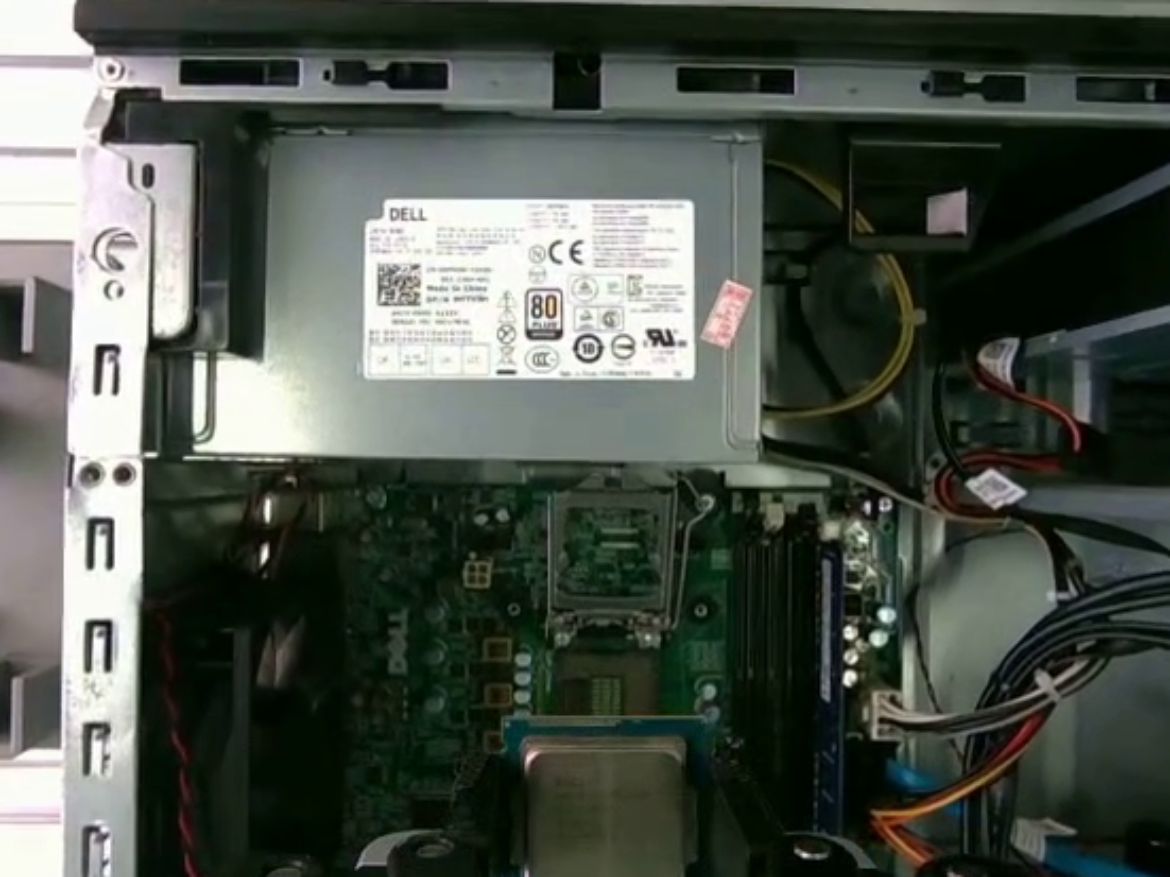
Find the true width of the grey power supply at x=506, y=287.
79 mm

Which object has the greater depth, the cpu at x=601, y=822 or the grey power supply at x=506, y=287?
the grey power supply

Need the grey power supply at x=506, y=287's length.
111 mm

How far is it from the cpu at x=601, y=822 over to the bare motherboard socket at x=597, y=686?
186 mm

